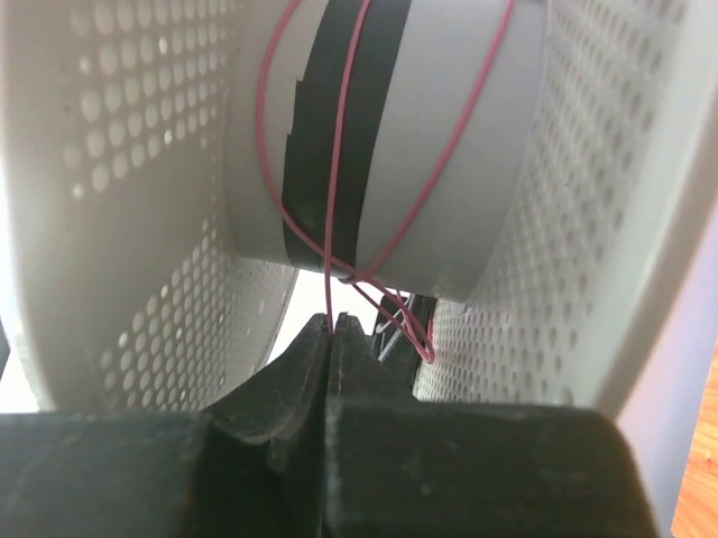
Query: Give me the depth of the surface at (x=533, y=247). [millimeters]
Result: Around 81 millimeters.
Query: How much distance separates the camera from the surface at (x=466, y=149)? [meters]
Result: Around 0.101 meters.
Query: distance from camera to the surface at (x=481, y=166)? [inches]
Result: Around 4.0 inches.
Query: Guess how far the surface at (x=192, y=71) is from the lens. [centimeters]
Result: Around 8.3 centimeters.
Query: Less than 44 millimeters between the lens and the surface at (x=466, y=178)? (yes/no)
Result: No.
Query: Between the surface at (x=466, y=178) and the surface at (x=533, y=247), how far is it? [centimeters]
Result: Around 2.7 centimeters.
